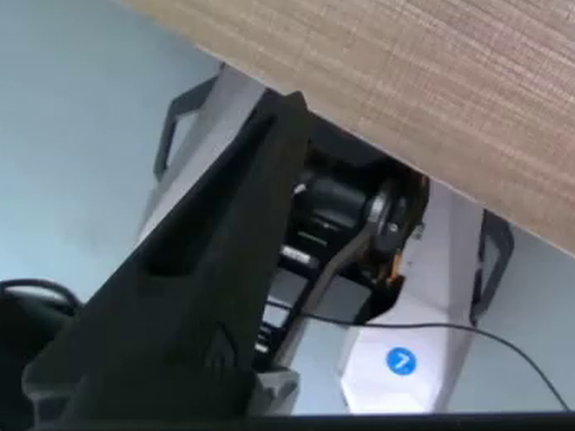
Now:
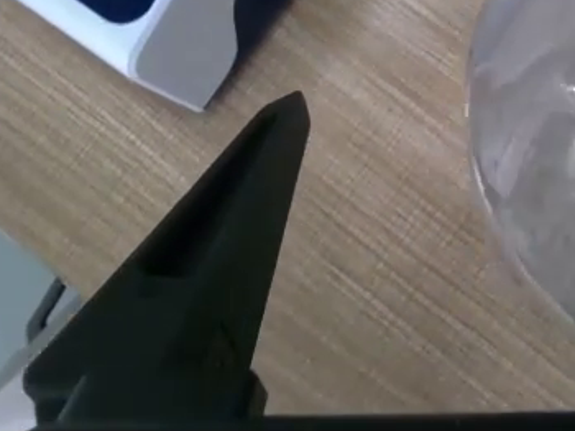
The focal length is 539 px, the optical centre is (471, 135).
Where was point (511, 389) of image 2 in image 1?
[507, 42]
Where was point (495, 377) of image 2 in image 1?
[493, 35]
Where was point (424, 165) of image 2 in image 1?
out of view
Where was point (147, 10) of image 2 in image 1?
out of view
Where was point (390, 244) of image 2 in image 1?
out of view
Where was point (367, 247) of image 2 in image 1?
out of view
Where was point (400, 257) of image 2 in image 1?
out of view
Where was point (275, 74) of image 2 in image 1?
out of view
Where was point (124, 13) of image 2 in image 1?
out of view
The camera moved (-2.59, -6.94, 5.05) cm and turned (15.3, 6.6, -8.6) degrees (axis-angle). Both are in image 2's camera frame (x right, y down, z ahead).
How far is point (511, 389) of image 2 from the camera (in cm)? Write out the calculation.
In image 1: (507, 42)
Lens distortion: small
Corrected for the turn = (507, 42) rotated by (-15.3, -6.6, 8.6) degrees = (447, 188)
Parallax in y = 188 − 389 = -201 px
Pixels from centre = 188 − 135 = 53 px
Depth = (focal length × move down − pixels from centre × move ahead) ÷ parallax = (539 × (-6.94) − 53 × 5.05) ÷ (-201) = (-3740.66 − 267.65) ÷ (-201) = -4008.31 ÷ (-201) = 19.9 cm
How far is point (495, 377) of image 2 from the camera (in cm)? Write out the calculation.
In image 1: (493, 35)
Lens distortion: small
Corrected for the turn = (493, 35) rotated by (-15.3, -6.6, 8.6) degrees = (435, 179)
Parallax in y = 179 − 377 = -198 px
Pixels from centre = 179 − 135 = 44 px
Depth = (focal length × move down − pixels from centre × move ahead) ÷ parallax = (539 × (-6.94) − 44 × 5.05) ÷ (-198) = (-3740.66 − 222.2) ÷ (-198) = -3962.86 ÷ (-198) = 20.0 cm
